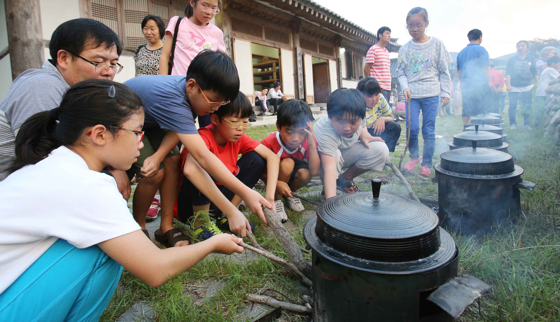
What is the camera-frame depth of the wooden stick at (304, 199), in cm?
293.0
